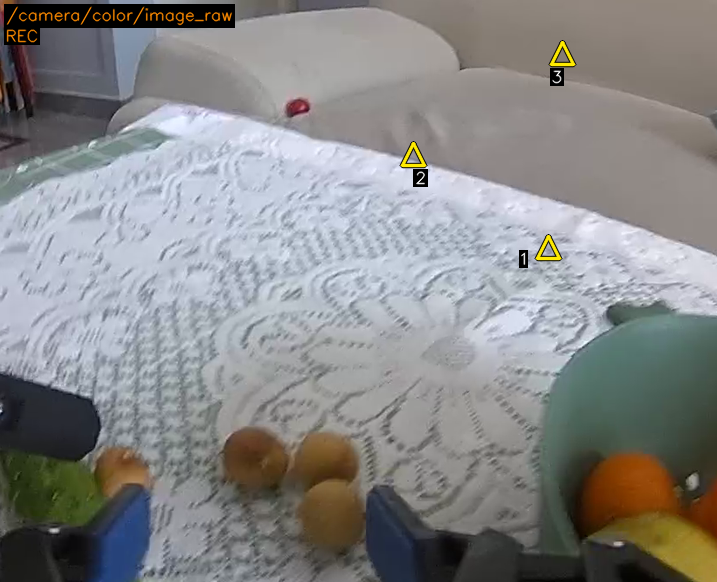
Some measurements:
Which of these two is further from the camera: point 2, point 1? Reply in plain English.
Point 2.
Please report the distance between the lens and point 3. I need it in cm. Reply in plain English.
Its depth is about 119.2 cm.
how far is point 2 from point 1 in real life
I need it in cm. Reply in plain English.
roughly 26.5 cm
